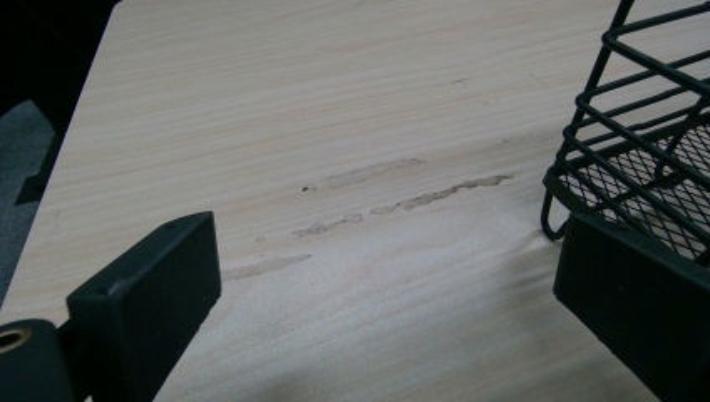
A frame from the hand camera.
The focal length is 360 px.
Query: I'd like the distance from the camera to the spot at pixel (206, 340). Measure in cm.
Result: Depth: 12.3 cm.
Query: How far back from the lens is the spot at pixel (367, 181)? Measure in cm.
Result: 17.0 cm from the camera.
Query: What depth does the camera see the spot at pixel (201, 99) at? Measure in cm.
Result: It's 22.4 cm away.
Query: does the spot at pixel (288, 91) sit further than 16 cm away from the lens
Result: Yep.
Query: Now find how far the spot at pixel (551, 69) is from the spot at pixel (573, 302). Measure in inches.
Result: I get 7.7 in.
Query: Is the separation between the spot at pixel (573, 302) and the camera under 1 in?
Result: Nope.
